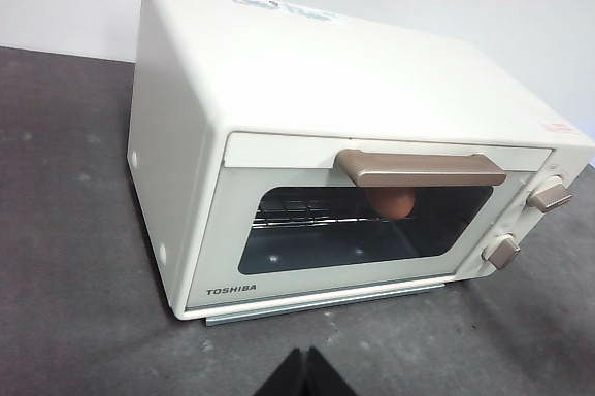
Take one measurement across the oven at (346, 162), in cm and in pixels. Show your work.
Actual size ~ 43.1 cm
Opposite edges: (128, 162), (588, 162)
Size in pixels = 588 - 128 = 460 px
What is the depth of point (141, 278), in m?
0.417
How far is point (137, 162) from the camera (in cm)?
43.6
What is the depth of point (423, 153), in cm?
32.8
